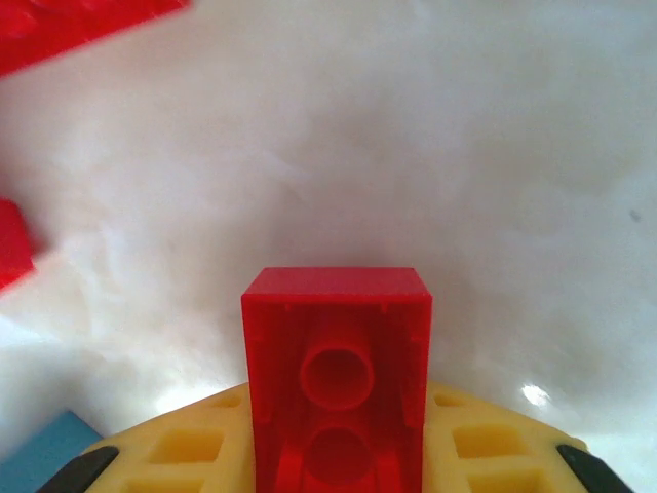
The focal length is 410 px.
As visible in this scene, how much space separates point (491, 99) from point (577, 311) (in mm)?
49

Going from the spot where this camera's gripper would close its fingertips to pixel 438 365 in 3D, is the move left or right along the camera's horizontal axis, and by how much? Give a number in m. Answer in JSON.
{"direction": "right", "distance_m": 0.025}

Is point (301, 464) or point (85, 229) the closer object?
point (301, 464)

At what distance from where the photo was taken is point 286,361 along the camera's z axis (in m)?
0.075

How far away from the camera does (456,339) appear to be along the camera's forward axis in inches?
3.59

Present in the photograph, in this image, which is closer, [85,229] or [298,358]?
[298,358]

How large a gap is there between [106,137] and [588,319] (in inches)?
4.51

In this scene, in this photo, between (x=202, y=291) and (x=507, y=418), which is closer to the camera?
(x=507, y=418)

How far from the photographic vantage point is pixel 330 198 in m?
0.088

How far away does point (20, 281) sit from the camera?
102mm

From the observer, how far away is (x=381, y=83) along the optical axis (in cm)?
8.2

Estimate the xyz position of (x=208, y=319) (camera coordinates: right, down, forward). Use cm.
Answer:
(-2.9, 1.7, 9.8)

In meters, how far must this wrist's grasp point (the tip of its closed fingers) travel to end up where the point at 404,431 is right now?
0.024

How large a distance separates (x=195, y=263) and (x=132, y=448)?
4.1 cm

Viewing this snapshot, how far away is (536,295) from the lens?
87 millimetres

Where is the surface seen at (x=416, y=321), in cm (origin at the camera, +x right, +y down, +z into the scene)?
(1.5, 1.2, 6.9)

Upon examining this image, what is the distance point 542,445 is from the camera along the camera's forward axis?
6.6 cm

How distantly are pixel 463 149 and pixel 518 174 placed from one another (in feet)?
0.041

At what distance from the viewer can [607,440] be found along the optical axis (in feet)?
0.302

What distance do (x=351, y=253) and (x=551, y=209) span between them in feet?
0.140

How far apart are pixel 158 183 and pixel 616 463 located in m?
0.099

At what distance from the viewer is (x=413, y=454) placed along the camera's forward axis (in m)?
0.072

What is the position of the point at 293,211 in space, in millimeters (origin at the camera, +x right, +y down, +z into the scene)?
(-8, -9, 89)

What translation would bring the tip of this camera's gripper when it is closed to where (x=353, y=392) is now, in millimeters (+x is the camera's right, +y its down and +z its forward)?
(4, -10, -22)
